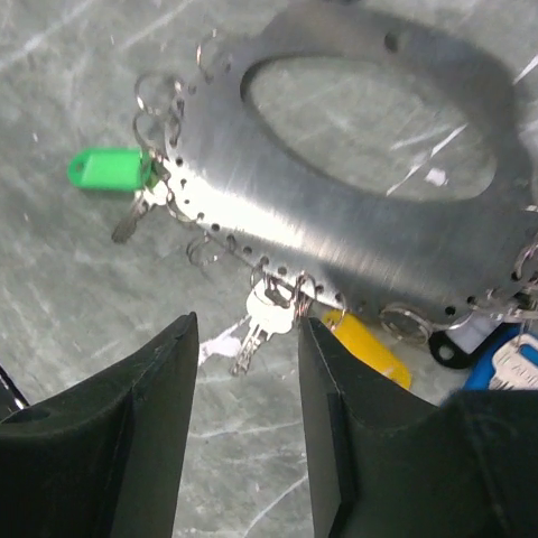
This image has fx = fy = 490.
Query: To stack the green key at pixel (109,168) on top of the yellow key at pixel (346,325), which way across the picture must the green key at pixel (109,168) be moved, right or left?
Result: right
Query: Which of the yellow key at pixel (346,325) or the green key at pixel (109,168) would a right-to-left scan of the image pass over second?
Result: the green key
